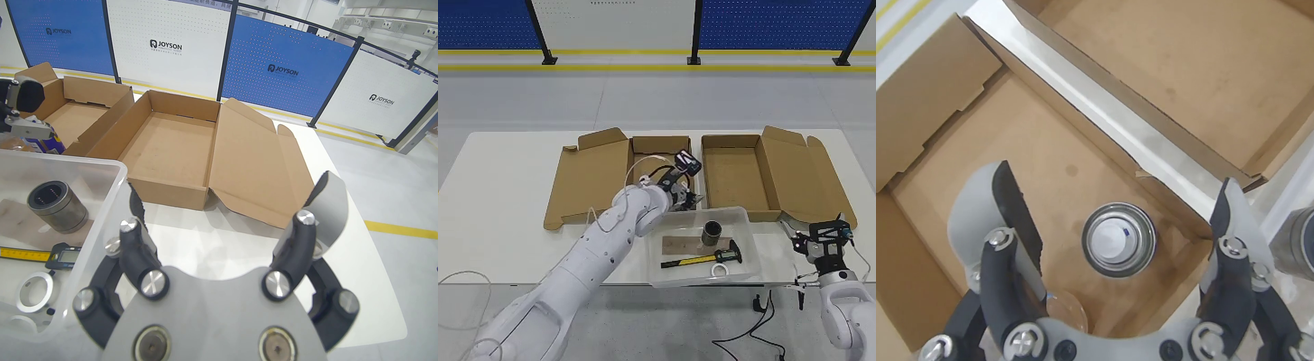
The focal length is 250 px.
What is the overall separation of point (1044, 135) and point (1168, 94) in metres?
0.14

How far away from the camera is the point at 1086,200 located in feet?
0.81

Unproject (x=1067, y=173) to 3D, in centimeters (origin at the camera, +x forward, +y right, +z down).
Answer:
(25.8, -2.8, -0.6)

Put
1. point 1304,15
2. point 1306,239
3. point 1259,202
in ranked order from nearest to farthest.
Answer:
point 1306,239 < point 1259,202 < point 1304,15

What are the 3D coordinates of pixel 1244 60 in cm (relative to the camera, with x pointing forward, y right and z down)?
(23.8, 15.2, -12.3)

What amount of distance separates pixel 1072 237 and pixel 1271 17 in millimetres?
309

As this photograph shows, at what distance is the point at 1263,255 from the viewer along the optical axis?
8.4 centimetres

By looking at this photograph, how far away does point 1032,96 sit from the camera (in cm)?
28.5

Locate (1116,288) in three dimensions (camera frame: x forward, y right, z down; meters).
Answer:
(0.226, 0.019, 0.097)

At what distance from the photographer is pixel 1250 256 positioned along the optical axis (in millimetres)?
84

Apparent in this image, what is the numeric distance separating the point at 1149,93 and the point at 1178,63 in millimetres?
45

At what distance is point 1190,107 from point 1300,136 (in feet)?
0.35

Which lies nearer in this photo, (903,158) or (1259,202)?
(1259,202)

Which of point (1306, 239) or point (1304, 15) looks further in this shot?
point (1304, 15)

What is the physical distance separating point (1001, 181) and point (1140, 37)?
0.798ft

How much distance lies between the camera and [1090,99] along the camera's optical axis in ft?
0.89

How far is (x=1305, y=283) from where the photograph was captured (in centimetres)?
18.8

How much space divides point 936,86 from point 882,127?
68mm

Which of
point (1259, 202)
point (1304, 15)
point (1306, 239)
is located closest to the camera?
point (1306, 239)

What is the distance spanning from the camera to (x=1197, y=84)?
0.804ft

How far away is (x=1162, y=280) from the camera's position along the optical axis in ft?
0.71

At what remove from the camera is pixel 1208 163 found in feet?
0.67

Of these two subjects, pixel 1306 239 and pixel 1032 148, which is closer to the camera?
pixel 1306 239
